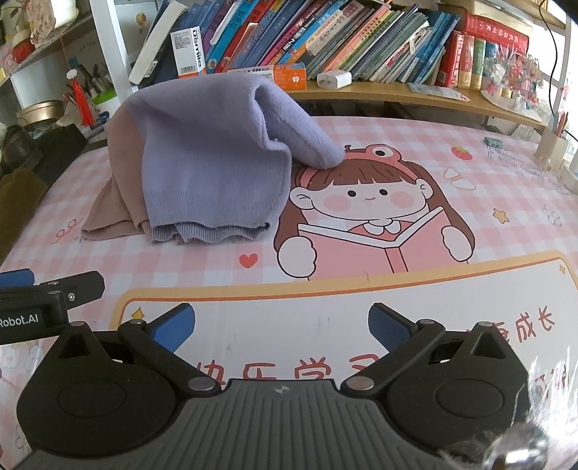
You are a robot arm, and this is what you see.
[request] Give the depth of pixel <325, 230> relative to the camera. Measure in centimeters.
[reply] 25.3 cm
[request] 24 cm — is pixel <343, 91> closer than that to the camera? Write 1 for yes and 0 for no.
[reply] 0
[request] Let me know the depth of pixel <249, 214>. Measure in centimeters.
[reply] 26.1 cm
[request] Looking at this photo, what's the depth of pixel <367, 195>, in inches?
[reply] 11.1 in
